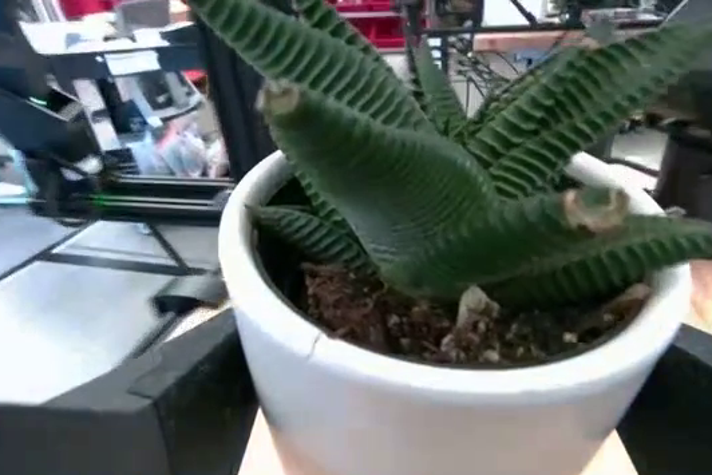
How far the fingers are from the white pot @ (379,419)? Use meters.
approximately 0.052 meters
